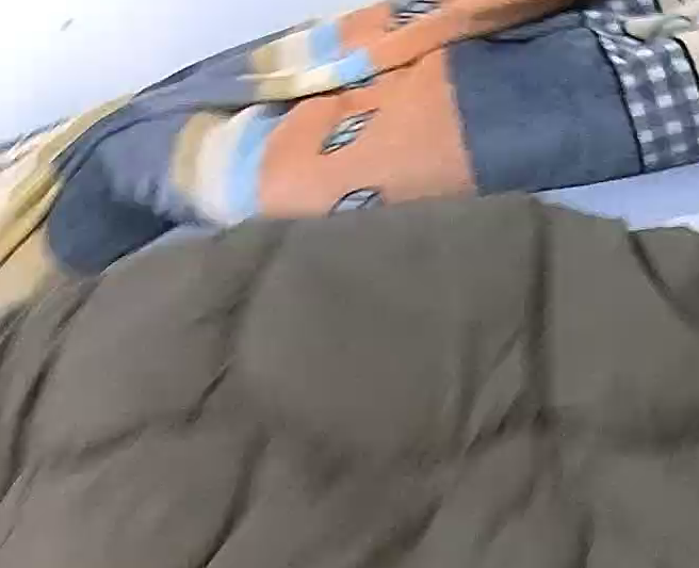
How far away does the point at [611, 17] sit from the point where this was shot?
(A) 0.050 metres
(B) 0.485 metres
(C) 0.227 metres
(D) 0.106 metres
(B)
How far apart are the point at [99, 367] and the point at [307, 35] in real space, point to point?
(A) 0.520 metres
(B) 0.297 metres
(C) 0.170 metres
(A)
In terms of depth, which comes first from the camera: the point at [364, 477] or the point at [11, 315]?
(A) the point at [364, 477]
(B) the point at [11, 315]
(A)
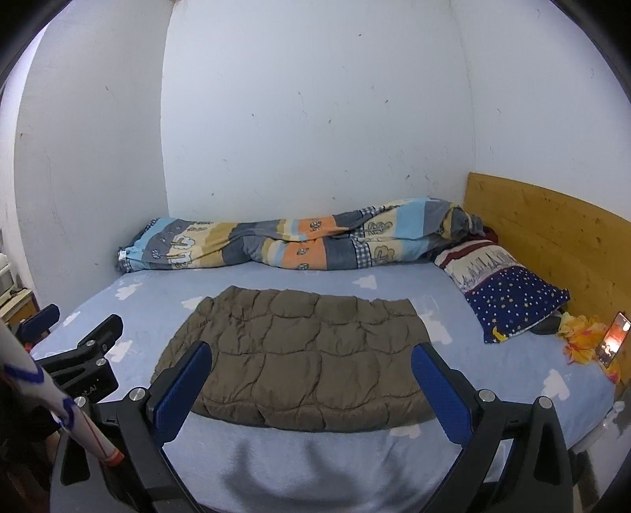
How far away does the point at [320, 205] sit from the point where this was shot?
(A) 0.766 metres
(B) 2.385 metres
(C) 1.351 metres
(C)
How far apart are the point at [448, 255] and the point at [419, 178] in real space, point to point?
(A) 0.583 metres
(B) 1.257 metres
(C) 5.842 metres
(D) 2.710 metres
(A)
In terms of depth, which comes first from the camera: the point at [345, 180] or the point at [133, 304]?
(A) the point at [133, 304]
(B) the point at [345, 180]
(A)
